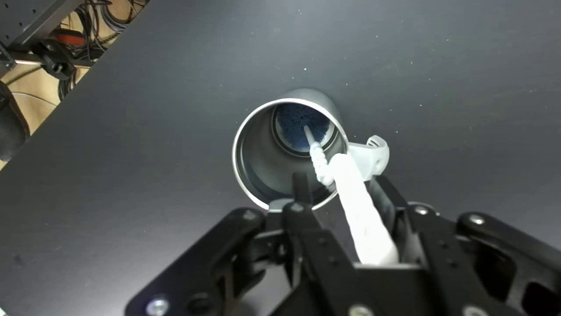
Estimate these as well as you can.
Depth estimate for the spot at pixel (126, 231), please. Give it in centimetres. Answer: 52.6
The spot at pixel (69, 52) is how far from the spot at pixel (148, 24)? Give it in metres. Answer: 0.242
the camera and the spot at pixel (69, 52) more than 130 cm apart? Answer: nope
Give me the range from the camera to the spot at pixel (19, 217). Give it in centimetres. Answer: 54.4
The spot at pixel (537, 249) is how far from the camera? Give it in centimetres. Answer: 10.3
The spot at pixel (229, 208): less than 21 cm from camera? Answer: nope
